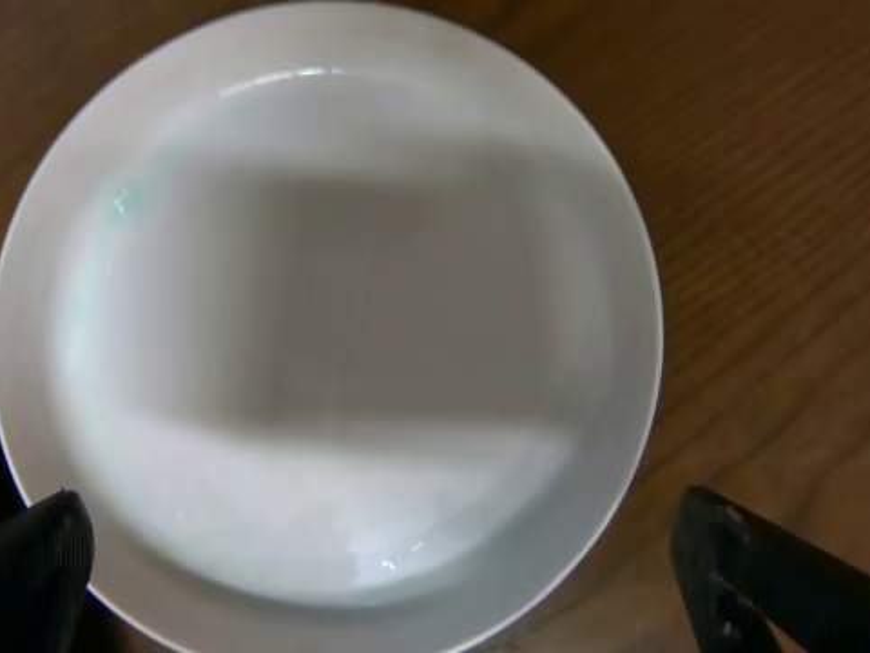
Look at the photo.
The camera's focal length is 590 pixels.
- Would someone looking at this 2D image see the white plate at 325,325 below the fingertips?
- no
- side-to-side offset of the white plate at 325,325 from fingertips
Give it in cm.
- 1.5 cm to the left
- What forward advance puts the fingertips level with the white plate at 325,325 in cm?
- about 9.9 cm
